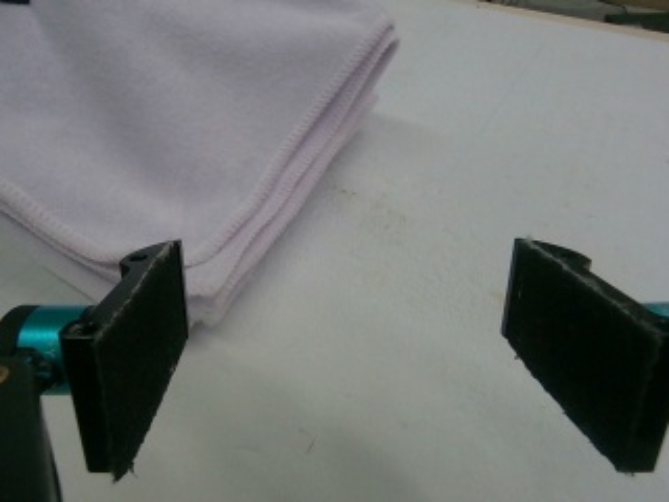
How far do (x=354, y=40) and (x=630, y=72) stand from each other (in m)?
0.24

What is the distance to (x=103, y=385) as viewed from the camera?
0.06m

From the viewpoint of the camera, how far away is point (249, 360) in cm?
16.9

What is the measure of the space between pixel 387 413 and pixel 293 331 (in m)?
0.05

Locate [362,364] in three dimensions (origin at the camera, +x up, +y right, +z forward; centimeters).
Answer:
(-4.2, 1.0, 17.0)

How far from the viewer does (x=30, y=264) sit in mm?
199

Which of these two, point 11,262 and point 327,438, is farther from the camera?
point 11,262

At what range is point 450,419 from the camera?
15.7 centimetres

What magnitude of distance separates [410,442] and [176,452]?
0.08 metres

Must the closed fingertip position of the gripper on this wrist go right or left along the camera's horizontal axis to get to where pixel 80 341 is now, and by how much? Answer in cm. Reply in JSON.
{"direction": "left", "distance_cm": 3.6}

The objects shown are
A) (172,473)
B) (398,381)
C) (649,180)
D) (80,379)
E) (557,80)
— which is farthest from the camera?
(557,80)

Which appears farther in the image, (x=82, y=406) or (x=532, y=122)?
(x=532, y=122)

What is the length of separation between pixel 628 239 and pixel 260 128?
0.582ft

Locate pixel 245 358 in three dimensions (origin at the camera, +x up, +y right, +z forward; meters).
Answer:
(-0.041, -0.034, 0.170)

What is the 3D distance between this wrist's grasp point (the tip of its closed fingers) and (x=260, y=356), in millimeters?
72

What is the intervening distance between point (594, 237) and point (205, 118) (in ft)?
0.62

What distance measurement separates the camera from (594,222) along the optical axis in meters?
0.23

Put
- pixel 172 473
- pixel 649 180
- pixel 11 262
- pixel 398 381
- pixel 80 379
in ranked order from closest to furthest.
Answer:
1. pixel 80 379
2. pixel 172 473
3. pixel 398 381
4. pixel 11 262
5. pixel 649 180

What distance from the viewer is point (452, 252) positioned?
21.1 cm

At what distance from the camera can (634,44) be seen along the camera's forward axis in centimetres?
36.6

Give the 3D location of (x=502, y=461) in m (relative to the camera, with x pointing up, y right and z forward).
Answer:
(-0.067, 0.053, 0.148)

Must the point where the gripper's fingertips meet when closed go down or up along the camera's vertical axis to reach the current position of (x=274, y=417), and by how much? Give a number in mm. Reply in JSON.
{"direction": "down", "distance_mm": 49}

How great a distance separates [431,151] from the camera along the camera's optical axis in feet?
0.87

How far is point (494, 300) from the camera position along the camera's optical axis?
192 millimetres

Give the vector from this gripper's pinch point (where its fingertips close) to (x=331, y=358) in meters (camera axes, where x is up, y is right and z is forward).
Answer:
(-0.032, -0.001, 0.059)

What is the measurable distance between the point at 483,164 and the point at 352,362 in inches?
5.73
